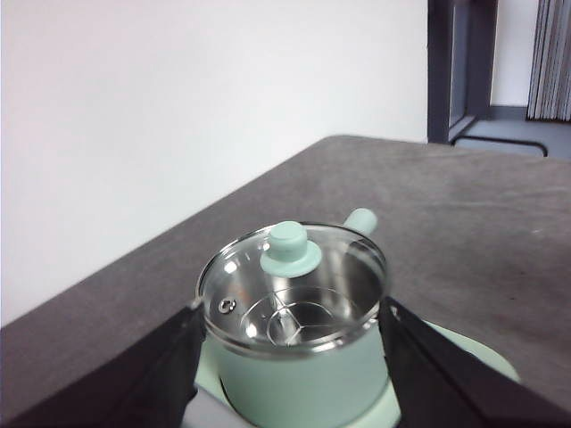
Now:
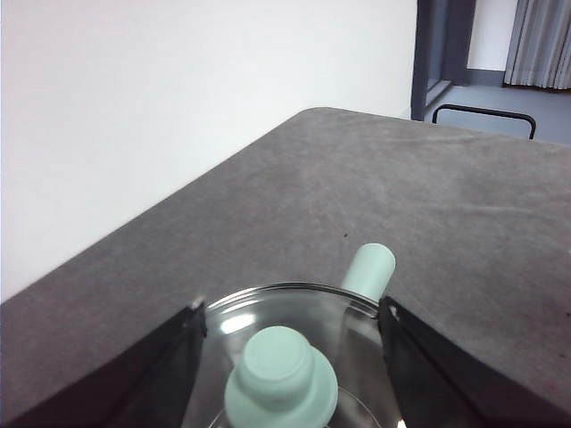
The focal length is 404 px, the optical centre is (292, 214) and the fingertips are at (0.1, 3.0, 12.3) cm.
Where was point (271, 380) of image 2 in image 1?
[284, 238]
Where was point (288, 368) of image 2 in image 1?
[293, 235]
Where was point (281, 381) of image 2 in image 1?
[289, 239]
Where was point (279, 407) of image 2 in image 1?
[288, 258]
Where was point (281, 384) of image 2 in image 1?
[289, 240]
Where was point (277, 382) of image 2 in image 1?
[287, 239]
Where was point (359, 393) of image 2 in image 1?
[350, 297]
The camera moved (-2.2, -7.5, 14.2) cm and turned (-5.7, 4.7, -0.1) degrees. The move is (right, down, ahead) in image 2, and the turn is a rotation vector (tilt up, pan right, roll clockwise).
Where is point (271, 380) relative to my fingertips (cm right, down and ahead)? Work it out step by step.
Same point in image 1: (284, 238)
Lens distortion: small
Corrected for the turn = (284, 238) rotated by (5.7, -4.7, 0.1) degrees = (251, 198)
Parallax in y = 198 − 380 = -182 px
Pixels from centre = 198 − 214 = -16 px
Depth = (focal length × move down − pixels from centre × move ahead) / parallax = (404 × (-7.5) − (-16) × 14.2) / (-182) = (-3030 − (-227.2)) / (-182) = -2802.8 / (-182) = 15.4 cm
Right of the camera = (x − centre x) × depth / focal length = (271 − 292) × 15.4 / 404 = -0.8 cm
Down from the camera = (y − centre y) × depth / focal length = (380 − 214) × 15.4 / 404 = 6.3 cm
From the fingertips = (right, down, depth) − fingertips = (-0.8, 6.3, 15.4) − (0.1, 3.0, 12.3) = (-0.9, 3.3, 3.1) cm
Between the fingers? no
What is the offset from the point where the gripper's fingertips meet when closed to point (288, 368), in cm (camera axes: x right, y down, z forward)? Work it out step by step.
Same point in image 1: (293, 235)
Lens distortion: small
Corrected for the turn = (293, 235) rotated by (5.7, -4.7, 0.1) degrees = (260, 195)
Parallax in y = 195 − 368 = -173 px
Pixels from centre = 195 − 214 = -19 px
Depth = (focal length × move down − pixels from centre × move ahead) / parallax = (404 × (-7.5) − (-19) × 14.2) / (-173) = (-3030 − (-269.8)) / (-173) = -2760.2 / (-173) = 16.0 cm
Right of the camera = (x − centre x) × depth / focal length = (288 − 292) × 16.0 / 404 = -0.2 cm
Down from the camera = (y − centre y) × depth / focal length = (368 − 214) × 16.0 / 404 = 6.1 cm
From the fingertips = (right, down, depth) − fingertips = (-0.2, 6.1, 16.0) − (0.1, 3.0, 12.3) = (-0.3, 3.1, 3.7) cm
Between the fingers? no
